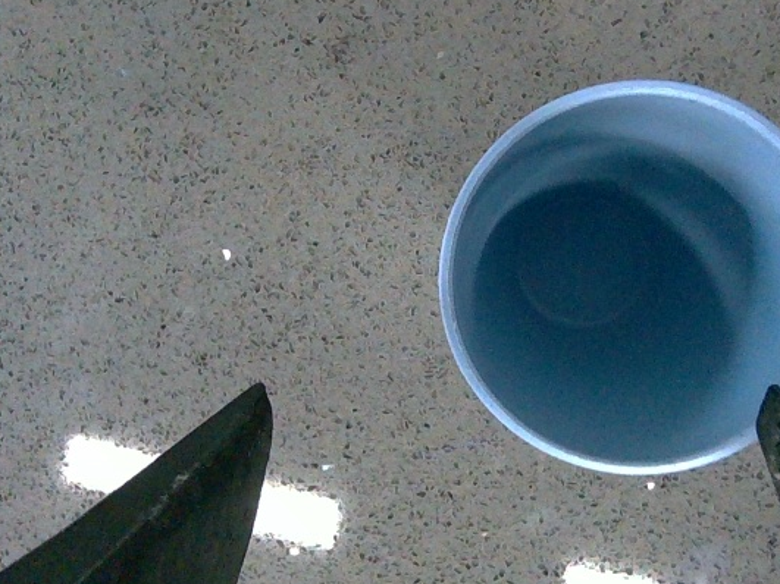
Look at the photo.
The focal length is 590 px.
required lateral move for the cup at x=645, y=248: Right
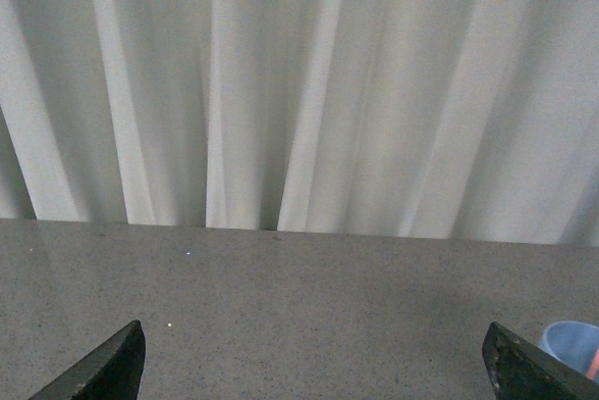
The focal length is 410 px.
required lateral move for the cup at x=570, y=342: Right
